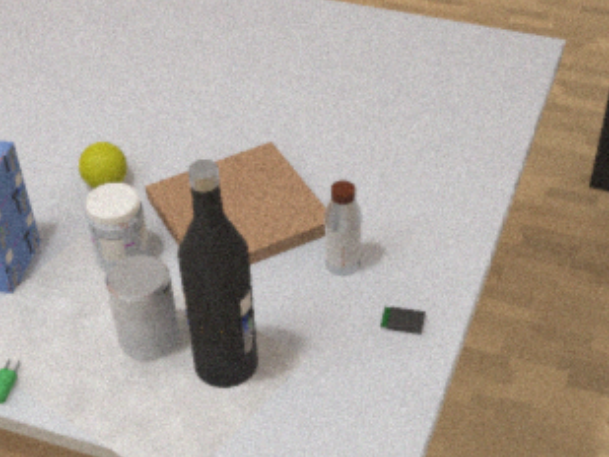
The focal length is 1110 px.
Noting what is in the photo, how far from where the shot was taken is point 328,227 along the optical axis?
1363mm

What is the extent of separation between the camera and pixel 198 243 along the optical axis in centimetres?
114.3

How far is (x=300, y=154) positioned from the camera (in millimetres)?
1586

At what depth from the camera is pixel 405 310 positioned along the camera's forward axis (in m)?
1.35

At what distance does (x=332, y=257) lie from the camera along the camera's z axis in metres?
1.39

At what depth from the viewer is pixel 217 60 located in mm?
1758

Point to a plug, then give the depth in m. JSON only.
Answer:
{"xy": [403, 320], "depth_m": 1.338}

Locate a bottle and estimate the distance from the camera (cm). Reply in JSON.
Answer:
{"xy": [343, 231], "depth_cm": 135.5}

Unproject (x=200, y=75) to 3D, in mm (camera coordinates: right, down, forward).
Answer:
(-162, -235, 1729)

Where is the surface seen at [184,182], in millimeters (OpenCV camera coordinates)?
(-164, -62, 1512)

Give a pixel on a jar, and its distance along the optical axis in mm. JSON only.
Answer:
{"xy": [117, 223], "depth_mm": 1358}

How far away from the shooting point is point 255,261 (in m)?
1.43

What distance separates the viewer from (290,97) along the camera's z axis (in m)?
1.68
